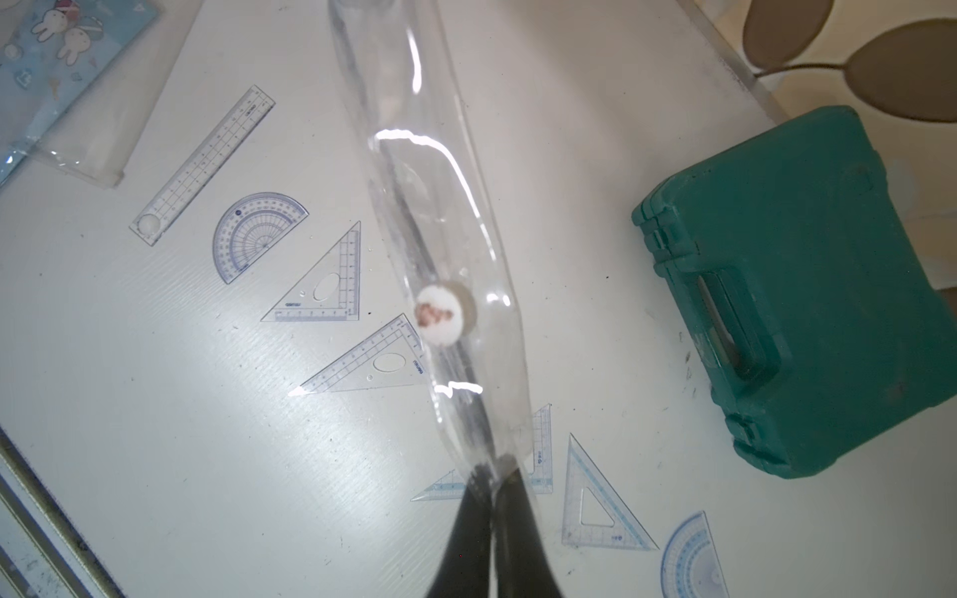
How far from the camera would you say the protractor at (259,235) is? 30.2cm
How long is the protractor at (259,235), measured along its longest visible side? 8.3cm
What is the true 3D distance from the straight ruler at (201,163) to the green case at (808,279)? 52.5cm
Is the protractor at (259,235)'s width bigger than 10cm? No
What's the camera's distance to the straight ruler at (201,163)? 30.4cm
